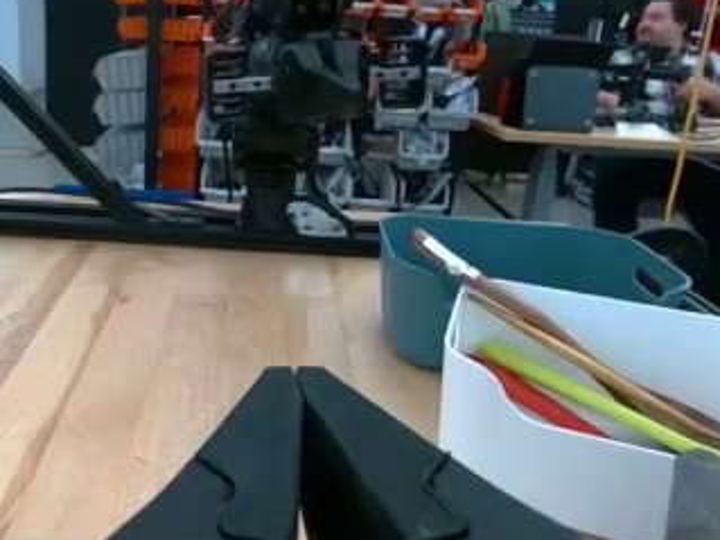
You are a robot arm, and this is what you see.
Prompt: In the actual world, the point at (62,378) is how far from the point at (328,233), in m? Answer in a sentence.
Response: The distance from the point at (62,378) to the point at (328,233) is 0.362 metres.

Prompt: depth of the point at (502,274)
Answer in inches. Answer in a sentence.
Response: The distance from the camera to the point at (502,274) is 25.3 inches.

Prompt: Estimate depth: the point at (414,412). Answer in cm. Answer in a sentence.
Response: The range from the camera to the point at (414,412) is 48.2 centimetres.

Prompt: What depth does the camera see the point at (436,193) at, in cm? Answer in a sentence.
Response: The point at (436,193) has a depth from the camera of 238.2 centimetres.

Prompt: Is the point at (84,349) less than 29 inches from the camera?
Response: yes

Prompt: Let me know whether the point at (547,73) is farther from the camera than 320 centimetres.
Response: no

